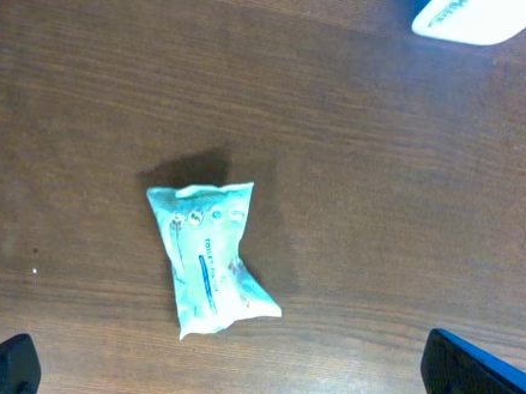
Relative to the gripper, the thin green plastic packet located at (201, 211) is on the left.
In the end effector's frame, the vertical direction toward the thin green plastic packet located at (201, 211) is down.
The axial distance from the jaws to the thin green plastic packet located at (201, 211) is 19.3 centimeters.
